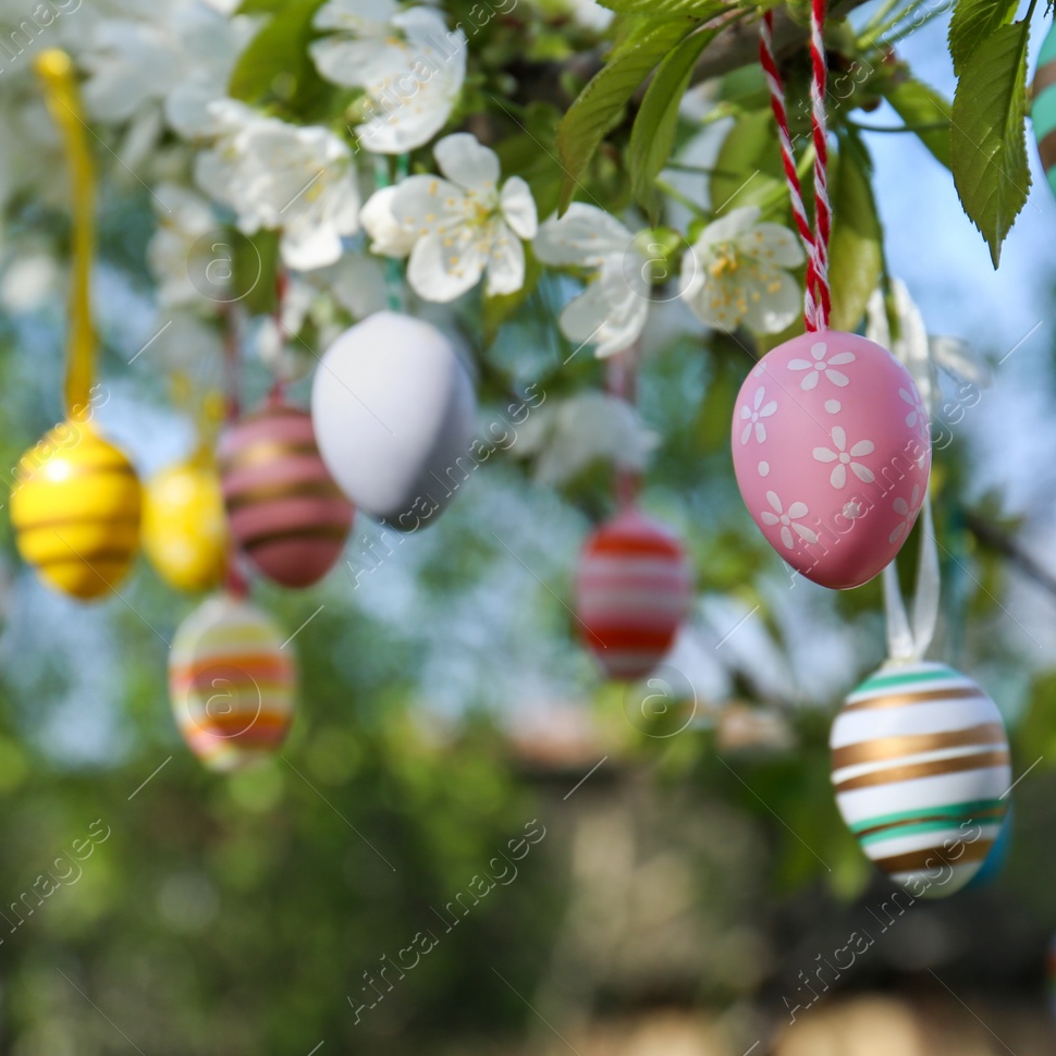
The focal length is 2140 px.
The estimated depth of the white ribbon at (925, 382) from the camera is 55 centimeters.
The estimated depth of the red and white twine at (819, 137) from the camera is 44 centimeters.
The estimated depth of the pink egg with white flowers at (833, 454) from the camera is 43 centimeters.
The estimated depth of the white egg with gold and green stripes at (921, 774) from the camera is 50 centimeters.
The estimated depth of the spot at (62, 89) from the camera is 70 centimeters.
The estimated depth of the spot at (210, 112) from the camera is 61 centimeters.
